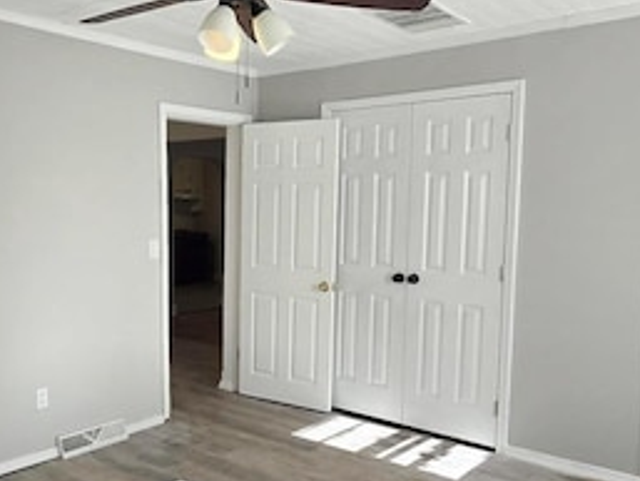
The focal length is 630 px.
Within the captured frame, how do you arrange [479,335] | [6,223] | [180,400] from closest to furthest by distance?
[6,223] < [479,335] < [180,400]

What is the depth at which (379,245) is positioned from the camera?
437 centimetres

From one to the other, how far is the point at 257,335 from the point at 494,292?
1.84 m

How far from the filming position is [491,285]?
13.0 ft

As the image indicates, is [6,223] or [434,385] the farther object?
[434,385]

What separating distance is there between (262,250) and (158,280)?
35.4 inches

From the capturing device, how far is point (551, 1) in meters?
3.39

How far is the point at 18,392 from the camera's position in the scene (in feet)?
11.2

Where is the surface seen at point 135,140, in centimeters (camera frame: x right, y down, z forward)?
(-122, -64, 404)

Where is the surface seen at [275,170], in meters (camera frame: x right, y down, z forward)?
(-0.37, -0.51, 4.73)

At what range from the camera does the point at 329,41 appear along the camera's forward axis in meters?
4.05

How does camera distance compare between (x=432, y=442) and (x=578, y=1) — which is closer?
(x=578, y=1)

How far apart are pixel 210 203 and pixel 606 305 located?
7.15 meters

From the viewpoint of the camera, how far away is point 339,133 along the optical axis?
447cm

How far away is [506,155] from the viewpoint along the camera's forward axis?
389cm

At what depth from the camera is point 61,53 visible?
11.7 feet

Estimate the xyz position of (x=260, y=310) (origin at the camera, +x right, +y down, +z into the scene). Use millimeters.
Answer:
(-494, 550, 4864)

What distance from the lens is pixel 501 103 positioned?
3905mm

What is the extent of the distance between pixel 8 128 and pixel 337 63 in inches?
88.7

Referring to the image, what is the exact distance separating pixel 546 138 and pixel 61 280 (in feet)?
9.60

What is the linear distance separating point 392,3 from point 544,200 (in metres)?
1.96

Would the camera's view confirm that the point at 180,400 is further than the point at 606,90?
Yes

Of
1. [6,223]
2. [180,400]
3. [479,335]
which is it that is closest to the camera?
[6,223]
